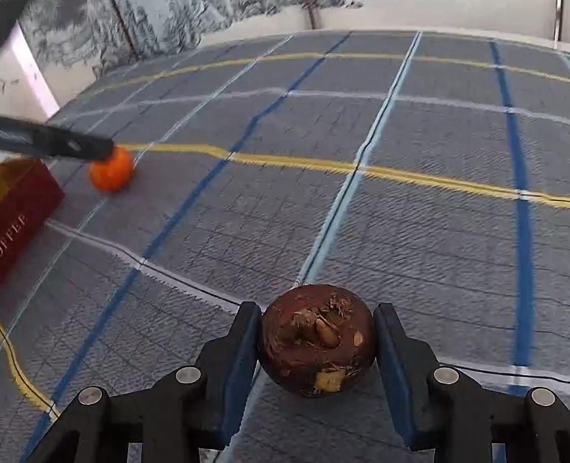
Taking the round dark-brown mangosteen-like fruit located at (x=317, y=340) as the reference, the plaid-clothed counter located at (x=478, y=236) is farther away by 5.3 centimeters.
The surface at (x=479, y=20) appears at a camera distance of 45.2 centimeters.
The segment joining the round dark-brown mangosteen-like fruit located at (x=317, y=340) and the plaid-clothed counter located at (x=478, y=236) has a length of 10.9 centimeters.
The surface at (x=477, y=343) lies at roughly 11.8 centimeters from the camera.
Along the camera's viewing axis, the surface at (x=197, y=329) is 15.8 centimeters out.
